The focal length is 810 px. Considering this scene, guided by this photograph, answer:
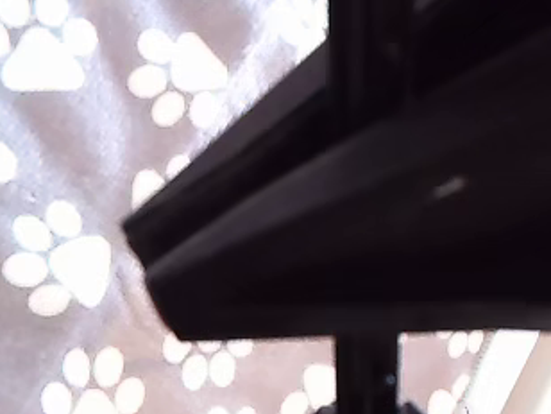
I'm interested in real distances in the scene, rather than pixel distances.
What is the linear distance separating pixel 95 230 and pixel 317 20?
11.0cm

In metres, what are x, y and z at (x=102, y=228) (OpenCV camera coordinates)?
(-0.053, 0.007, 0.253)

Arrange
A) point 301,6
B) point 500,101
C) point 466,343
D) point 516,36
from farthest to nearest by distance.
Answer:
point 466,343, point 301,6, point 516,36, point 500,101

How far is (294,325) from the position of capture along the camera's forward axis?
0.092 m

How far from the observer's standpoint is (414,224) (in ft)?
0.286

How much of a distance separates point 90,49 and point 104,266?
65 mm

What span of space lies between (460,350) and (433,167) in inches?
10.47

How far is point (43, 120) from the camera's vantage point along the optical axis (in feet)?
0.801

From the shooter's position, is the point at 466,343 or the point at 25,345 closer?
the point at 25,345

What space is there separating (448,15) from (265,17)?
190 millimetres

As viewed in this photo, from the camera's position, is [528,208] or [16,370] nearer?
[528,208]

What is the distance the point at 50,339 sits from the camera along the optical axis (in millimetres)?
245

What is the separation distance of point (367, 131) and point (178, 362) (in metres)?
0.192

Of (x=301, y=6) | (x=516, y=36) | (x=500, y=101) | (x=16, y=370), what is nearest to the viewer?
(x=500, y=101)

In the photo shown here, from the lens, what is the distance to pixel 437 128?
0.083 meters

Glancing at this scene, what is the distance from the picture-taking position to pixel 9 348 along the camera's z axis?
23.9 centimetres

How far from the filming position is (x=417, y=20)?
9.5cm

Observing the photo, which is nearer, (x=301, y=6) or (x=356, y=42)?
(x=356, y=42)

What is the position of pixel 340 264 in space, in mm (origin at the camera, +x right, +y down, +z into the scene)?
(7, 6, 90)

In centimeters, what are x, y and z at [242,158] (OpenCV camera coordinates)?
(-0.4, -0.6, 9.4)

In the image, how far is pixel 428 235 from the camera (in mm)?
89

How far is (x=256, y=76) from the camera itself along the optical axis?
0.280 metres
